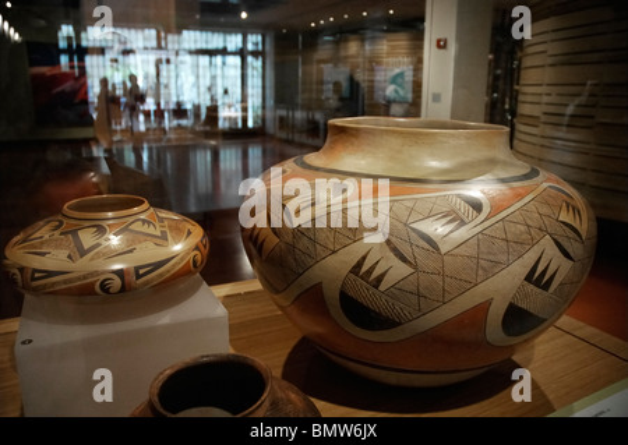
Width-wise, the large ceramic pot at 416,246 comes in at 41.7 centimeters.
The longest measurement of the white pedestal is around 27.6 centimeters.
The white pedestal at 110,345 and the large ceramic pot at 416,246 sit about 40.7 centimeters from each other.
